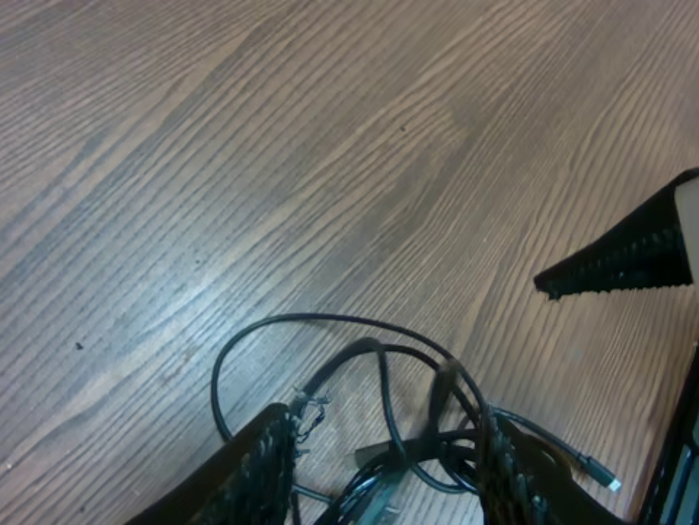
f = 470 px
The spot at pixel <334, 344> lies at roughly 33.1 cm from the camera.
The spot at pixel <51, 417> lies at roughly 27.8 cm from the camera.
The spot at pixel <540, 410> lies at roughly 35.6 cm from the camera.
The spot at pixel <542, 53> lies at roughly 48.9 cm from the camera.
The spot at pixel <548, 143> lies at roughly 44.8 cm from the camera.
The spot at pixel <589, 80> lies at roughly 49.6 cm from the camera.
